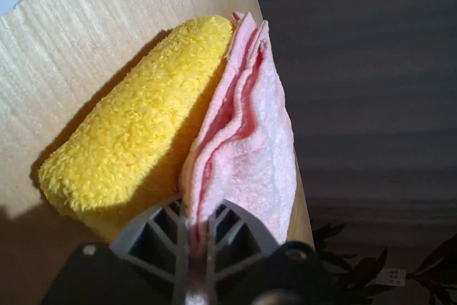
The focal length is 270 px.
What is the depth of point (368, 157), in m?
1.050
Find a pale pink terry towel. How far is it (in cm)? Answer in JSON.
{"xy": [240, 158], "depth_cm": 13.3}
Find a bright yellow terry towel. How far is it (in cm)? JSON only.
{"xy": [120, 164], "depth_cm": 11.3}
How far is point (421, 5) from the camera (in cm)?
69.7
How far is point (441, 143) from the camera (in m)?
0.886
